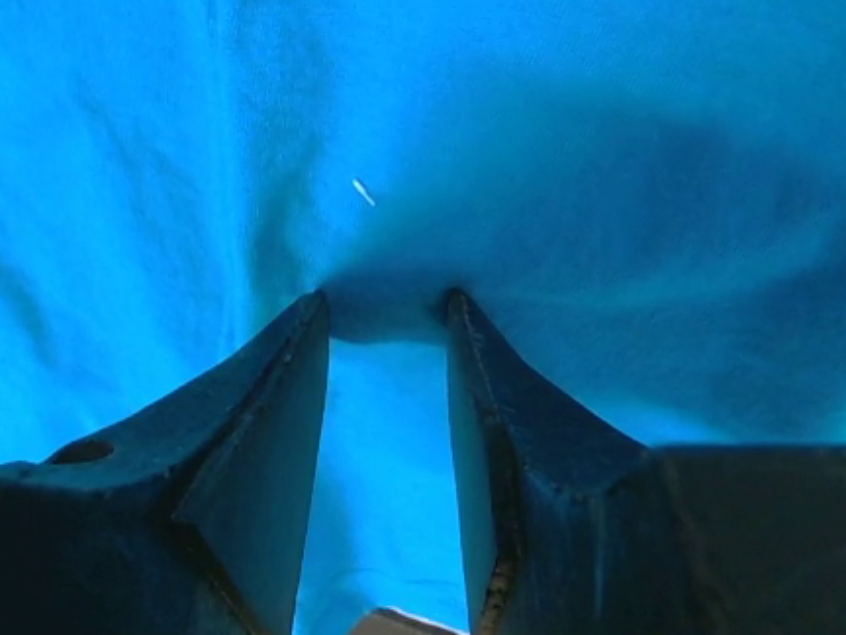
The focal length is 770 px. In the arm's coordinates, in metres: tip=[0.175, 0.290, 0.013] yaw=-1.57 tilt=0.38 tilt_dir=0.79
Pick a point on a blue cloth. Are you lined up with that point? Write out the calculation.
Blue cloth: pixel (653, 34)
Going straight down, the gripper lands at: (385, 313)
Error right in the picture ≈ 0.040 m
Error up in the picture ≈ 0.060 m
Picture right, in the arm's axes = (cos(yaw), sin(yaw)) = (cos(-1.57), sin(-1.57)) = (0.001, -1.000)
Picture up, in the arm's axes = (-sin(yaw), cos(yaw)) = (1.000, 0.001)
Move = error right · picture right + error up · picture up = 0.040 · (0.001, -1.000) + 0.060 · (1.000, 0.001) = (0.060, -0.040) m
New position = tip + move = (0.175, 0.290) + (0.060, -0.040) = (0.235, 0.250) m
Length of the move = √(0.060² + (-0.040)²) = 0.072 m
Lined up (within 0.02 m)? 0.072 ≥ 0.02, so no
